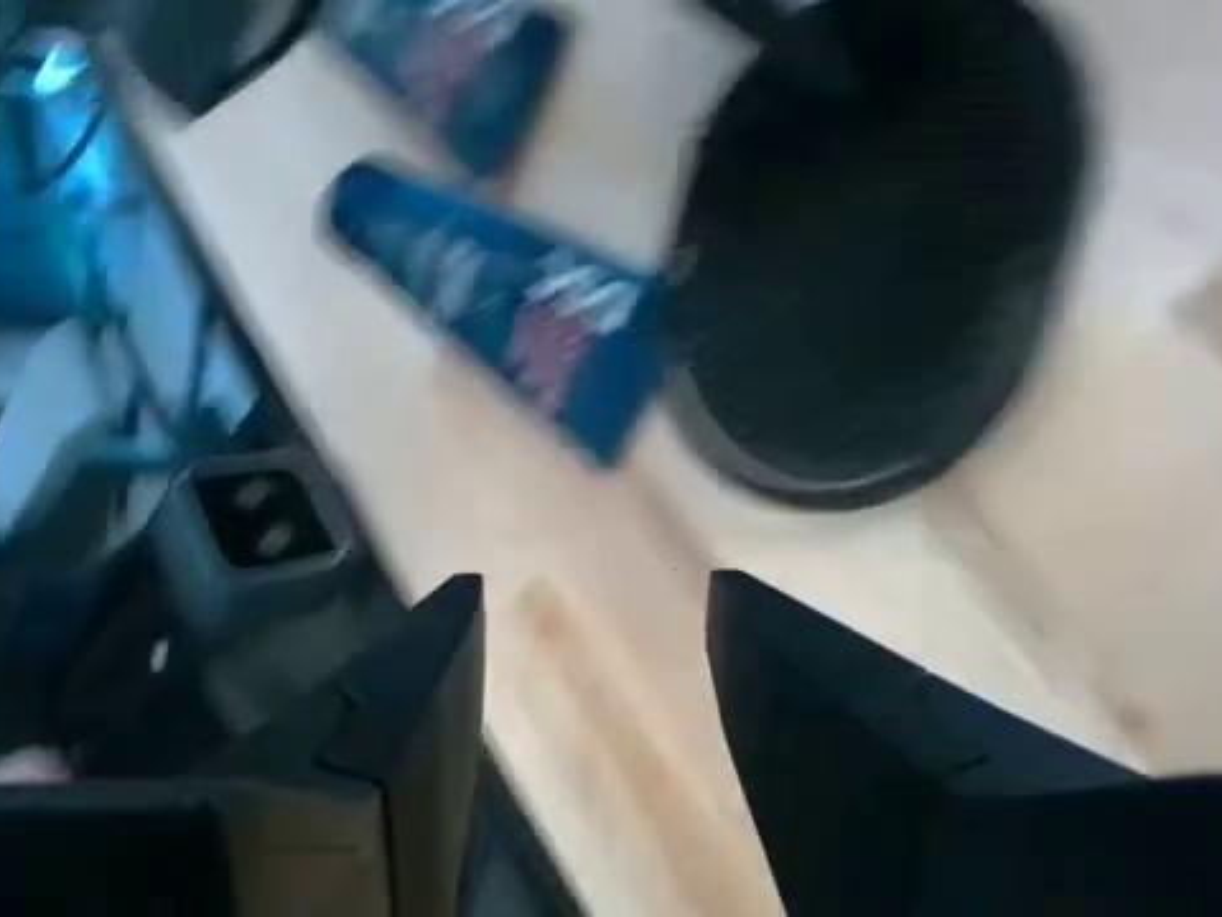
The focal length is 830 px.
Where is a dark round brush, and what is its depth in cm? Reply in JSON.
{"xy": [874, 230], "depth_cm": 14.9}
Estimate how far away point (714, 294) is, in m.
0.172
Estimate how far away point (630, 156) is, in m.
0.188
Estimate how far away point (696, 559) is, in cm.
18.2
